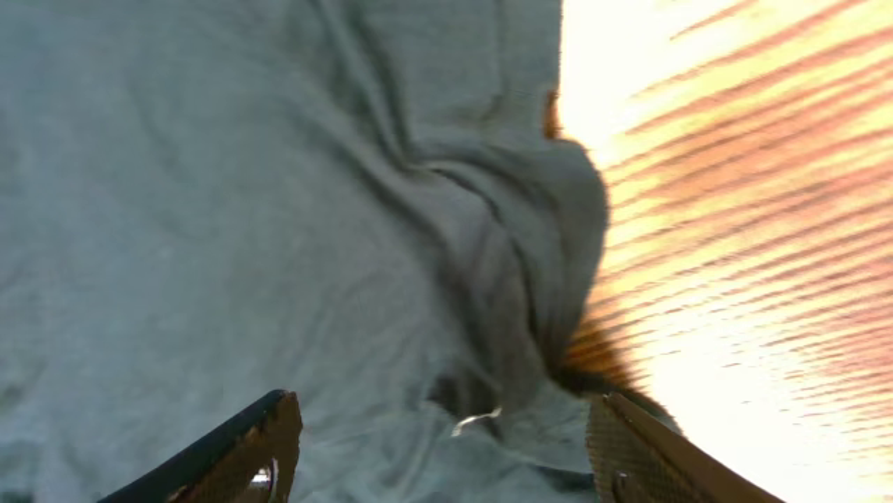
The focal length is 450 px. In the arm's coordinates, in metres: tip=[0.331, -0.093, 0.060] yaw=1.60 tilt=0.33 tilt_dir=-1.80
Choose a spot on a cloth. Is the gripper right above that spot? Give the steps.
Cloth: at (302, 218)
Spot straight below the gripper: (505, 287)
Offset right in the picture ≈ -0.081 m
Offset up in the picture ≈ 0.017 m
Picture right, in the arm's axes = (cos(yaw), sin(yaw)) = (cos(1.60), sin(1.60)) = (-0.029, 1.000)
Picture up, in the arm's axes = (-sin(yaw), cos(yaw)) = (-1.000, -0.029)
Move = offset right × picture right + offset up × picture up = -0.081 × (-0.029, 1.000) + 0.017 × (-1.000, -0.029) = (-0.015, -0.081) m
Goal = tip + move = (0.331, -0.093) + (-0.015, -0.081) = (0.316, -0.174) m
Distance to move = √((-0.015)² + (-0.081)²) = 0.082 m
Lined up (within 0.02 m)? 0.082 ≥ 0.02, so no
